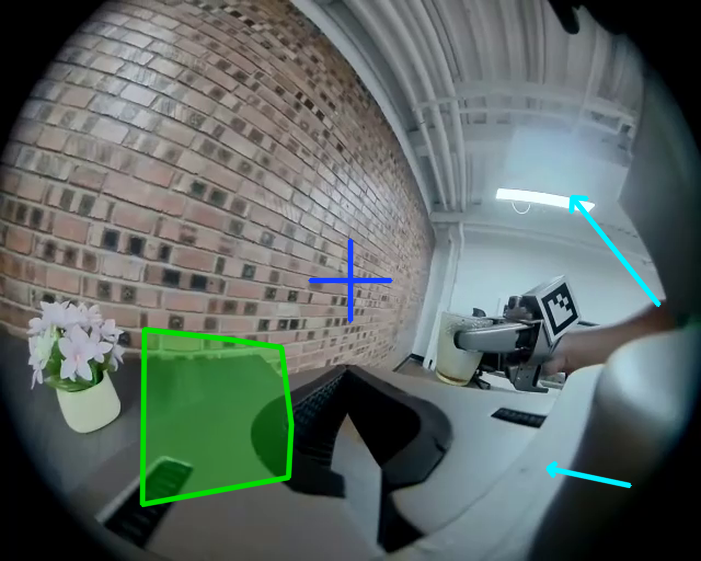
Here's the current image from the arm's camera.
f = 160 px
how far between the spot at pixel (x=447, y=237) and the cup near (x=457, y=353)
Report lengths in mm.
3379mm.
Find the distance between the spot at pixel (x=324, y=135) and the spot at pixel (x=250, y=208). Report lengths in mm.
490mm.
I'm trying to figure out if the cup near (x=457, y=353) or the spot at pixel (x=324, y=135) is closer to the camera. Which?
The cup near (x=457, y=353).
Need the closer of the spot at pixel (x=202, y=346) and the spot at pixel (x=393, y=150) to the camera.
The spot at pixel (x=202, y=346).
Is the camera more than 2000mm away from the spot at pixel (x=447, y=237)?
Yes.
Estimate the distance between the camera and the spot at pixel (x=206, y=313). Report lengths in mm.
392mm.
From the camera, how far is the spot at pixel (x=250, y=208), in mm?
448mm.
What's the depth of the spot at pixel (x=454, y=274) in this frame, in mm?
2520mm.
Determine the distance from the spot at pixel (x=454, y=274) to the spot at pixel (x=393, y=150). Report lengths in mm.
2205mm.
